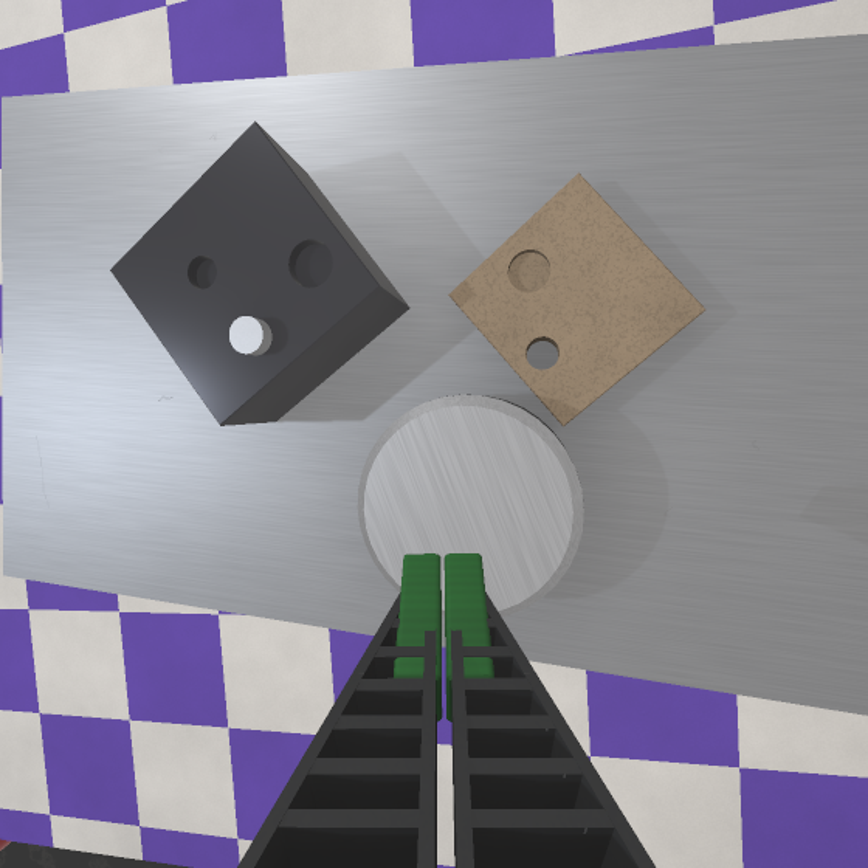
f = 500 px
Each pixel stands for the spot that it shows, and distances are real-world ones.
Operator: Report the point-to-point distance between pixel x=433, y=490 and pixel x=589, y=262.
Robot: approximately 10.4 cm
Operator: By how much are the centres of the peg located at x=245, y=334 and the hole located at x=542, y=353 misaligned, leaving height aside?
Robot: approximately 10.5 cm
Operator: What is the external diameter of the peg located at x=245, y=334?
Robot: approximately 1.4 cm
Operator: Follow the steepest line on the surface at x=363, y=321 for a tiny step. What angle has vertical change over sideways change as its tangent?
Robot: approximately 90 deg
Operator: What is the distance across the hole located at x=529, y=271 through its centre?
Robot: approximately 1.6 cm
